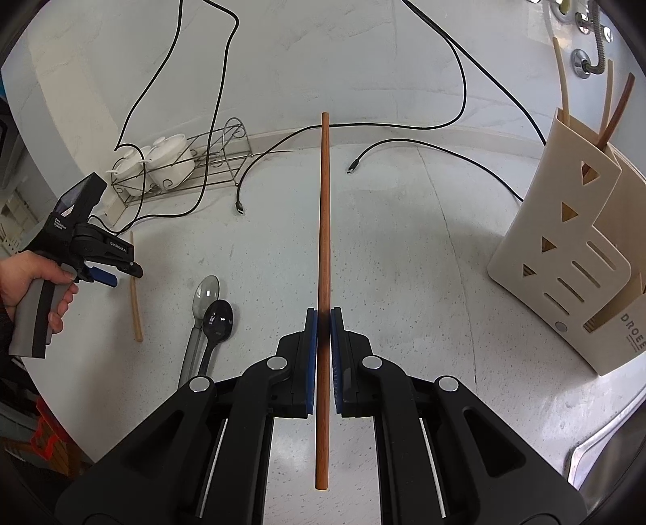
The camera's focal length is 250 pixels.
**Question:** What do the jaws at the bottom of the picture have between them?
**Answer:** They are holding a reddish-brown chopstick.

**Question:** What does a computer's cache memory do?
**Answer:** It keeps frequently used data close to the processor so it can be reached faster.

**Question:** Estimate the distance from the camera to the grey spoon at (x=204, y=307).
**Answer:** 231 mm

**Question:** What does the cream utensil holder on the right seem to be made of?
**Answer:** Molded plastic

**Question:** Give me the range from the camera to the dark brown chopstick at (x=324, y=242).
**Answer:** 137 mm

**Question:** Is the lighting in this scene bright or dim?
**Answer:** Bright

